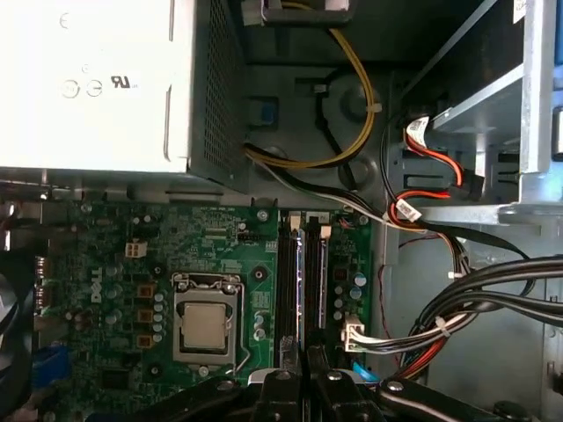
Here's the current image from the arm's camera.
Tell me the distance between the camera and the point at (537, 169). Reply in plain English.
Close to 10.4 cm.

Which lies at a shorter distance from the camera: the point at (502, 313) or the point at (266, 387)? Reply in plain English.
It looks like the point at (266, 387) is nearer.

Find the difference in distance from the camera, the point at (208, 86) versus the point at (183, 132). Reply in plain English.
2.1 cm, approximately.

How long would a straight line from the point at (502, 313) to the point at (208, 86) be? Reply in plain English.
approx 27.4 cm

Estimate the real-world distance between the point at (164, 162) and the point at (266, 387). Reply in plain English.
Straight line: 7.5 cm.

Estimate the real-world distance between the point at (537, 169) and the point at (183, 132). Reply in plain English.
roughly 11.0 cm

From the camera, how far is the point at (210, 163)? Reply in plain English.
The point at (210, 163) sits about 14.3 cm away.

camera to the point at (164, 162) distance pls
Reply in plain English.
11.3 cm.

